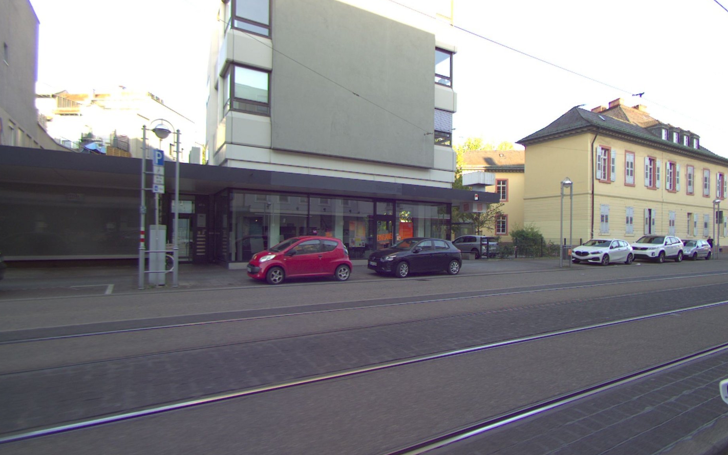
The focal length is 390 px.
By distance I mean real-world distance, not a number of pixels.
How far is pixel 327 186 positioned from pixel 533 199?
2174 centimetres

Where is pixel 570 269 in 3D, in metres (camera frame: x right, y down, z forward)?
(9.30, 1.80, 17.44)

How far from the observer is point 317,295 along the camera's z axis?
9.38 metres

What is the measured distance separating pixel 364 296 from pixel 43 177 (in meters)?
13.5

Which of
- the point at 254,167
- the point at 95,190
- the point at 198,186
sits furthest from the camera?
the point at 198,186

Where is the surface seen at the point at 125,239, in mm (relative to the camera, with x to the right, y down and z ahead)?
(-9754, 452, 15801)

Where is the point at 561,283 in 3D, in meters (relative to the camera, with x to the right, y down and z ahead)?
(5.63, 1.54, 11.05)

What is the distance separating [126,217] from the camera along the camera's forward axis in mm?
15808

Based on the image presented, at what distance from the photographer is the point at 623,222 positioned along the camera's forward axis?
30501 millimetres

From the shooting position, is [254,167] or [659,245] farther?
[659,245]

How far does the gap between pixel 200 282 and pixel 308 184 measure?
5.61 meters

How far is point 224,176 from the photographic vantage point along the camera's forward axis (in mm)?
13646

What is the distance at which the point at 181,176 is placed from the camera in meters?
13.4

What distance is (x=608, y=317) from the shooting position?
6.62m

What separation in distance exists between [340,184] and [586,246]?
48.9 ft

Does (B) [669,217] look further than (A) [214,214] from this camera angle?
Yes

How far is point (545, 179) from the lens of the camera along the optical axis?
100.0ft

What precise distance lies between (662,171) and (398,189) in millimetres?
29319

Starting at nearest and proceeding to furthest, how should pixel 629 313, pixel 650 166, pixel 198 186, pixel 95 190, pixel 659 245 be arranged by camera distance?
1. pixel 629 313
2. pixel 95 190
3. pixel 198 186
4. pixel 659 245
5. pixel 650 166

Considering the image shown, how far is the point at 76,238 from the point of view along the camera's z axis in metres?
15.0

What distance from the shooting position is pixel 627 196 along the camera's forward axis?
30.8 metres

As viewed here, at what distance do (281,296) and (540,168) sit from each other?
27.6m

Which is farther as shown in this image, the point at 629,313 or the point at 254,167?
the point at 254,167
